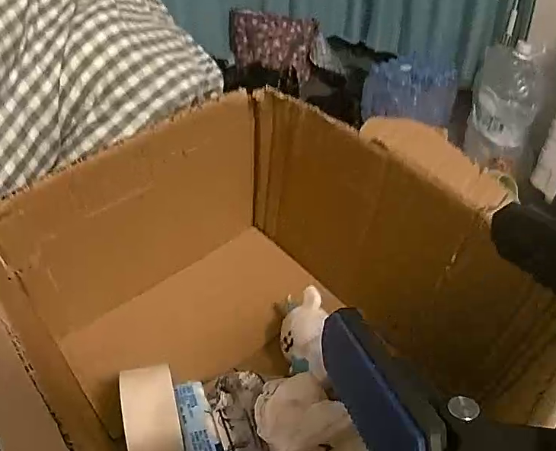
Operator: What's the range from the camera to point (74, 94)? (in centimeters) Tell me briefly.
Robot: 40.5 cm.
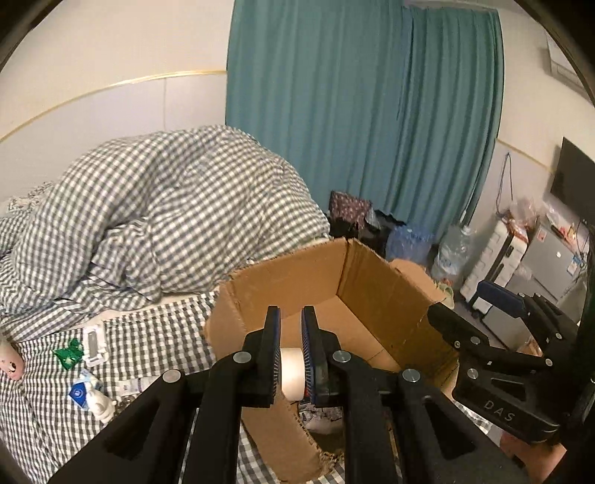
Operator: What's the range from the camera to point (411, 219)? (in centimeters) Tell me briefly.
Robot: 201.7 cm.
